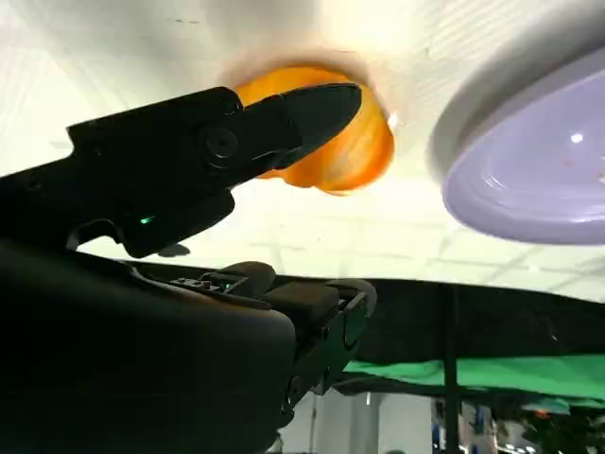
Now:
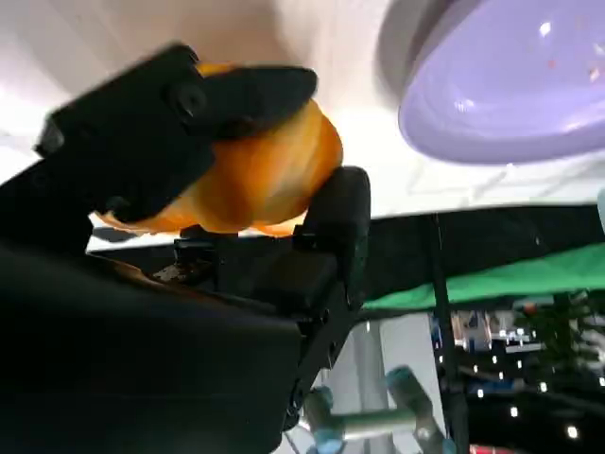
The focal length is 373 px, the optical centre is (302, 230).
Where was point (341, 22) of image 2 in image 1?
[412, 108]
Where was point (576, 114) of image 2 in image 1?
[589, 210]
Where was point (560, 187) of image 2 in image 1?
[574, 281]
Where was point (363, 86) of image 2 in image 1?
[417, 157]
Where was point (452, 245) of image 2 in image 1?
[467, 326]
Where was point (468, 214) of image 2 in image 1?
[488, 294]
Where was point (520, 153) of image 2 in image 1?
[540, 234]
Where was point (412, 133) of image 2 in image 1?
[451, 200]
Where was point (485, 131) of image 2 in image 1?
[511, 211]
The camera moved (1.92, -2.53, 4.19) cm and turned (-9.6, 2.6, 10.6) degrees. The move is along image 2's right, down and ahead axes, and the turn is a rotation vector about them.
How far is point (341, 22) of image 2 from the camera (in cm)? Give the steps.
Same point in image 1: (412, 108)
Lens distortion: small
With the camera's turn undone = (412, 108) rotated by (9.6, -2.6, -10.6) degrees = (370, 18)
Parallax in x = 370 - 341 = 29 px
Pixels from centre = 370 - 302 = 68 px
Depth = (focal length × move right - pixels from centre × move ahead) / parallax = (373 × 1.92 - 68 × 4.19) / 29 = (716.16 - 284.92) / 29 = 431.24 / 29 = 14.9 cm
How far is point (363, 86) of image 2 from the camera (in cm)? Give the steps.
Same point in image 1: (417, 157)
Lens distortion: small
With the camera's turn undone = (417, 157) rotated by (9.6, -2.6, -10.6) degrees = (382, 71)
Parallax in x = 382 - 363 = 19 px
Pixels from centre = 382 - 302 = 80 px
Depth = (focal length × move right - pixels from centre × move ahead) / parallax = (373 × 1.92 - 80 × 4.19) / 19 = (716.16 - 335.2) / 19 = 380.96 / 19 = 20.1 cm
